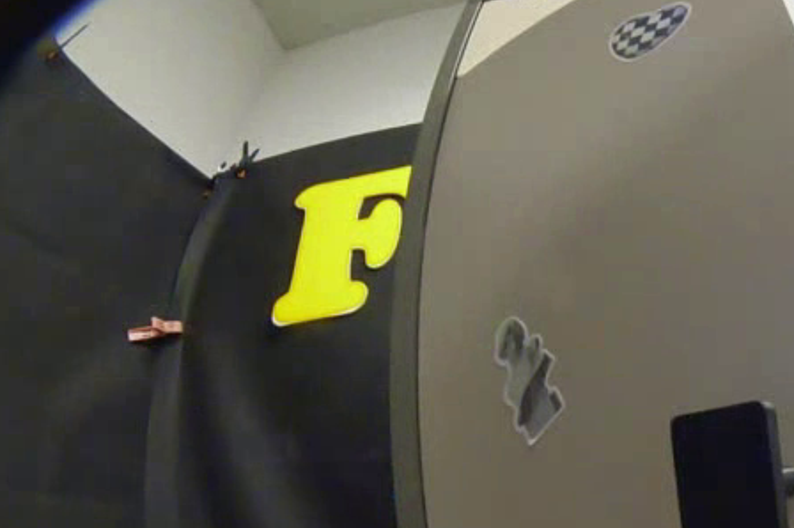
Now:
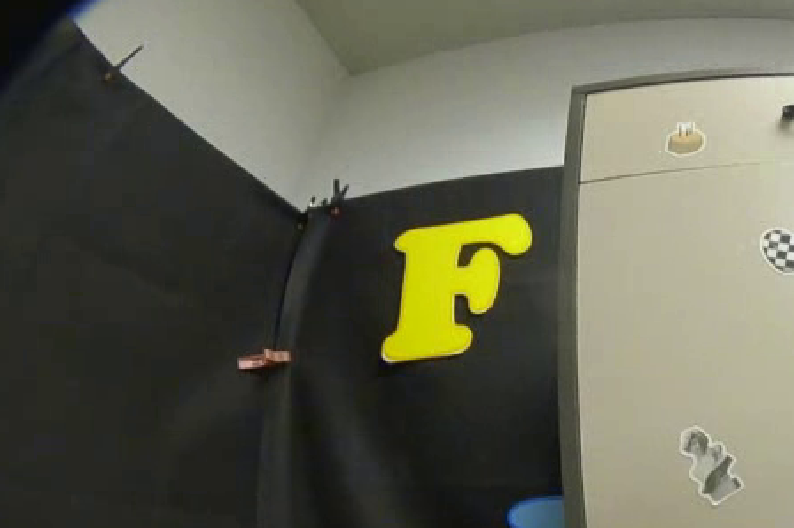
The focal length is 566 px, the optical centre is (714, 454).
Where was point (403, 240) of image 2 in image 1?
[304, 196]
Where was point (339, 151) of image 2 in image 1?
[262, 122]
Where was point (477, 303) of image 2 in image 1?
[374, 257]
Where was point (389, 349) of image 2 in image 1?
[280, 312]
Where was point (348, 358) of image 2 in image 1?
[239, 325]
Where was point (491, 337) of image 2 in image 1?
[389, 293]
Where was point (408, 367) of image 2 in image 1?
[299, 331]
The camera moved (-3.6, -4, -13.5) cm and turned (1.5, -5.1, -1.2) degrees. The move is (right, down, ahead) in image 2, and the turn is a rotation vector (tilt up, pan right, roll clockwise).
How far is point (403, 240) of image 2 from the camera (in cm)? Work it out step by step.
Same point in image 1: (304, 196)
Lens distortion: too large to triangulate
Estimated depth ≈ 93.6 cm
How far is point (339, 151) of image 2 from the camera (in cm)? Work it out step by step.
Same point in image 1: (262, 122)
Lens distortion: too large to triangulate
Estimated depth ≈ 112.3 cm
